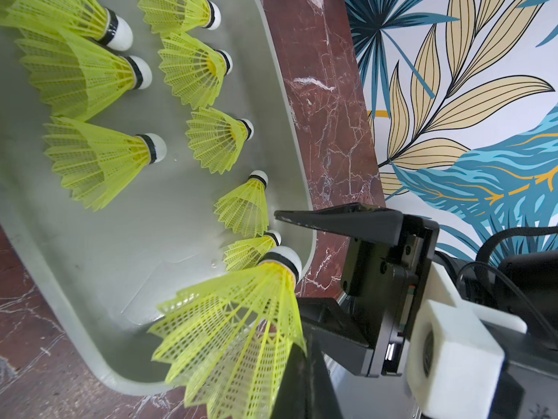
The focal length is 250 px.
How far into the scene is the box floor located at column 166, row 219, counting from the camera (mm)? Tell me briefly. 269 mm or so.
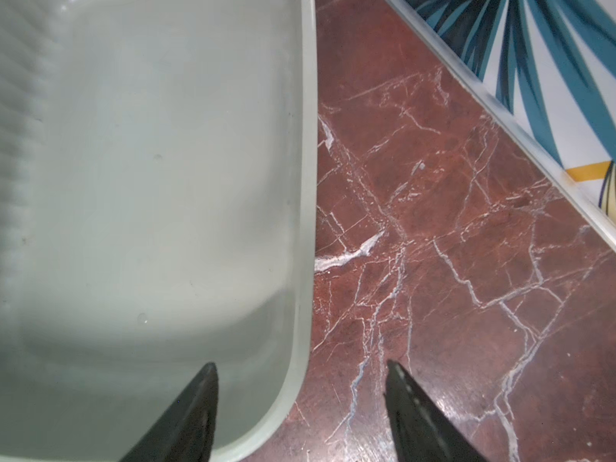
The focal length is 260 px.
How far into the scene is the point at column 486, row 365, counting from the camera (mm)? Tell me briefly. 185 mm or so.
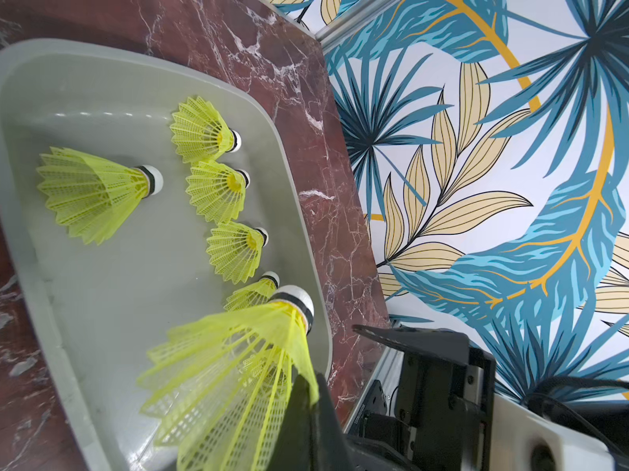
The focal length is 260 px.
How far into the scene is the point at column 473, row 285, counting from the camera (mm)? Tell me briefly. 637 mm or so.
